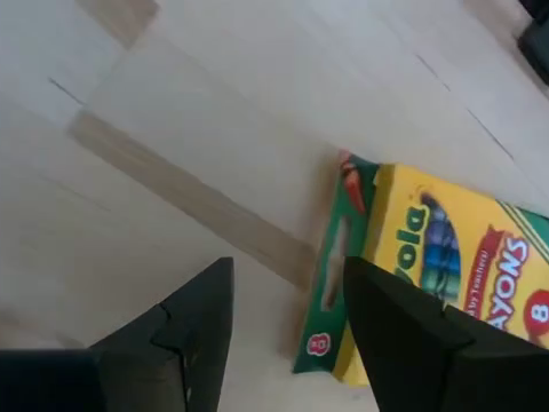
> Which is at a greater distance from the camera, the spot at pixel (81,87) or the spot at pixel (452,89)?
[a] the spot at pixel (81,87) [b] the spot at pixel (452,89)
[b]
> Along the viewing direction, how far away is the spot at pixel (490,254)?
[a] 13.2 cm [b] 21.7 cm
[a]
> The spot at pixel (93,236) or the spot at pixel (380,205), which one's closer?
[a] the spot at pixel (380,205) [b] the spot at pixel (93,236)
[b]
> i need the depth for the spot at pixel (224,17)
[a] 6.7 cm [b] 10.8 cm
[b]
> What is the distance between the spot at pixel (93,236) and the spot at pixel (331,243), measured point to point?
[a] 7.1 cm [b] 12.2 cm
[a]
